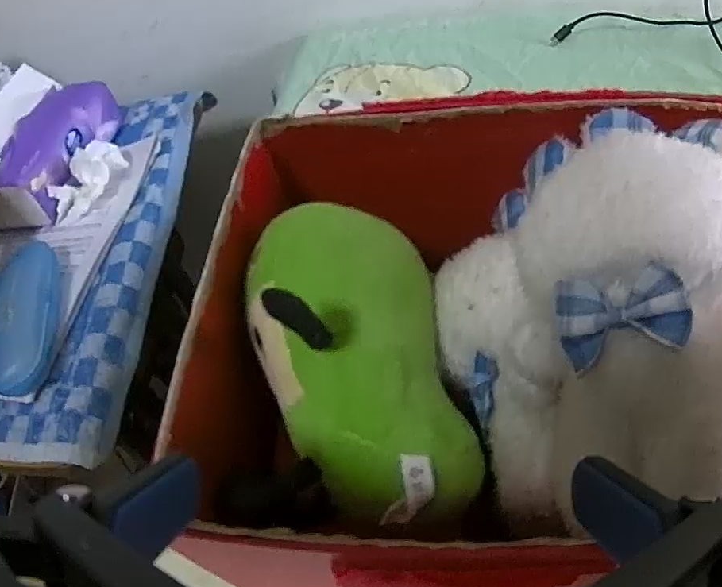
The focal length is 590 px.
Distance of the blue checked cloth at (102, 345) from the lens? No need to be exact.
=> 40 cm
Which has the lower depth value, the spot at (554, 70) or the spot at (568, 121)?
=> the spot at (568, 121)
Give me the range from the camera to the purple tissue pack at (63, 131). No need to be exact.
=> 50 cm
Camera distance of the blue case at (23, 322)? No need to be exact.
=> 38 cm
Which has the lower depth value, the red cardboard box at (349, 163) or the blue checked bow at (627, 306)?
=> the blue checked bow
How far away does the spot at (588, 391) sit from the point where this was shot? No need to be exact.
=> 16 cm
In this picture, how far from the camera is the spot at (397, 40)? No need to be exact.
=> 56 cm
What's the 3D distance the spot at (554, 70) to the purple tissue pack at (63, 131)? No need to be exact.
=> 46 cm
